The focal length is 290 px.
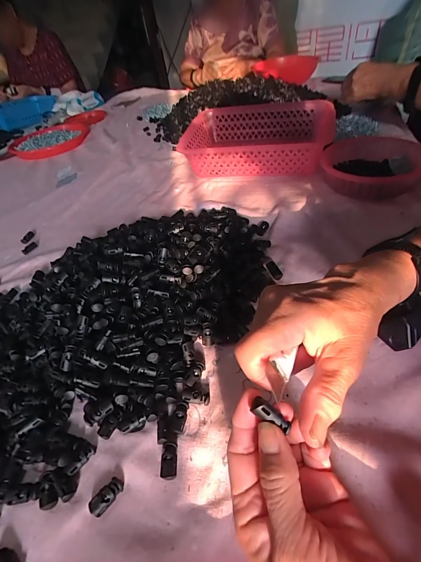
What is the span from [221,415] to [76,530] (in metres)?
0.144

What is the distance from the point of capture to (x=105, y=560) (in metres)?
0.211

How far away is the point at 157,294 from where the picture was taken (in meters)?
0.338

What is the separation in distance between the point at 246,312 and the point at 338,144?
1.370ft

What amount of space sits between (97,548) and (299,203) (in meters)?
0.497

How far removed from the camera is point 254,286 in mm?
368

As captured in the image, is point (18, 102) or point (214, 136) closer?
point (214, 136)

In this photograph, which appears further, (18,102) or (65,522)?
(18,102)

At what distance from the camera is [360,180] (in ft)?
1.507

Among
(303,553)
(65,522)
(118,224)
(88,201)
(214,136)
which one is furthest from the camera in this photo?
(214,136)

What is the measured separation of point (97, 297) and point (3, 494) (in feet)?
0.634

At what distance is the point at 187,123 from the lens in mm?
784

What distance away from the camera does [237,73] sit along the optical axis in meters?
1.080

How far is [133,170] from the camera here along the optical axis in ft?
2.268

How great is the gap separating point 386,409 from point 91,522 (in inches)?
10.53

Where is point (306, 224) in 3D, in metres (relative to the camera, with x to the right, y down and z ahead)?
(0.156, -0.091, 0.465)

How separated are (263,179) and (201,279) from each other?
0.326 meters

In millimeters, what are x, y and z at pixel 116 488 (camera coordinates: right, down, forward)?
(-79, 174, 239)

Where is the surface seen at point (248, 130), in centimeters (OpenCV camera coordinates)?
(9.2, -36.1, 68.4)

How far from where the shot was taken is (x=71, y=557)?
0.216 m

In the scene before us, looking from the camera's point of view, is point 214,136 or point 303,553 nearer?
point 303,553

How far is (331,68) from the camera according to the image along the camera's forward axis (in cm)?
171.4

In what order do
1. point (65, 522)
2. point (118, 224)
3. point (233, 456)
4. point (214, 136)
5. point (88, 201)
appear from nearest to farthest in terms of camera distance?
point (233, 456) < point (65, 522) < point (118, 224) < point (88, 201) < point (214, 136)
